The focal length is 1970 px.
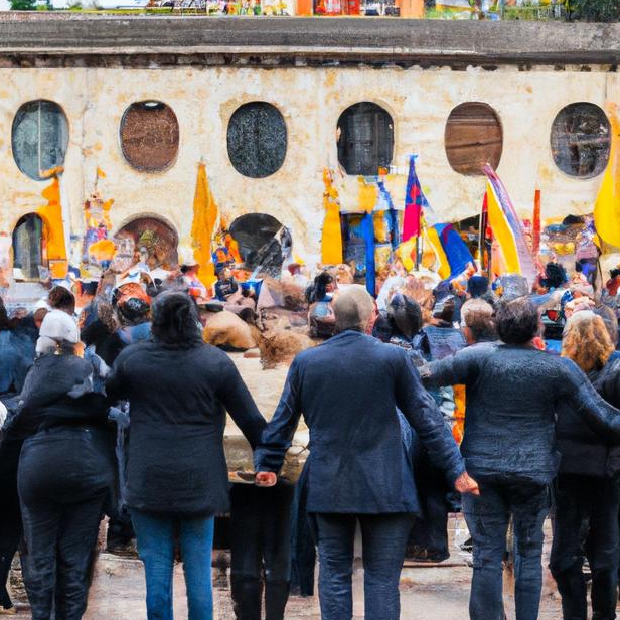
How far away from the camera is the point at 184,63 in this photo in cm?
3771

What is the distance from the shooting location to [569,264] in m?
37.3

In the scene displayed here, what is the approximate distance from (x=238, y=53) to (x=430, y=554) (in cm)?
2753

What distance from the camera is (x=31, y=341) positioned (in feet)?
40.2

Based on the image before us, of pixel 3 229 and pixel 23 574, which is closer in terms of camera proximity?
pixel 23 574

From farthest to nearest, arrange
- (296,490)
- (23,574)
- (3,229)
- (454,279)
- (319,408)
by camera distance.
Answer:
(3,229) → (454,279) → (23,574) → (296,490) → (319,408)

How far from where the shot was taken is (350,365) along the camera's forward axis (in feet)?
27.5

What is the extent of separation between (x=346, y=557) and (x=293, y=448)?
1.80 m

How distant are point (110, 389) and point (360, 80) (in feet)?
96.7

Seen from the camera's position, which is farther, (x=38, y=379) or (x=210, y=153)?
(x=210, y=153)

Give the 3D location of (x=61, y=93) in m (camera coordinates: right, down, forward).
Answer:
(-4.70, -4.11, 37.55)

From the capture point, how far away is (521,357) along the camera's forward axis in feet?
30.3

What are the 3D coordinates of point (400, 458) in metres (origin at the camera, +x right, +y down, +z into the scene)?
(0.39, 0.63, 8.40)

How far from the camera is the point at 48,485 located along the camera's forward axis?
9723 mm

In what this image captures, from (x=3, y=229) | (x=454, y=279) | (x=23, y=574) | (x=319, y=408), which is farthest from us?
(x=3, y=229)

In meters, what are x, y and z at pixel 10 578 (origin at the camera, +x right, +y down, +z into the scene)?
(-1.92, 1.72, 12.58)

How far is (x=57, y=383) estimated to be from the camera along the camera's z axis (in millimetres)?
9744

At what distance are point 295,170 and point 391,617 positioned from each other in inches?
1165

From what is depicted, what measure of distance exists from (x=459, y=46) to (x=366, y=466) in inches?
1213

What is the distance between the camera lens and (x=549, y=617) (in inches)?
441

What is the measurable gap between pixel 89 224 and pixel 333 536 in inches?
1157

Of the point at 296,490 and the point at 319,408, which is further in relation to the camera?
the point at 296,490

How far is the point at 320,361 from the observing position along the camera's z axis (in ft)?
27.7
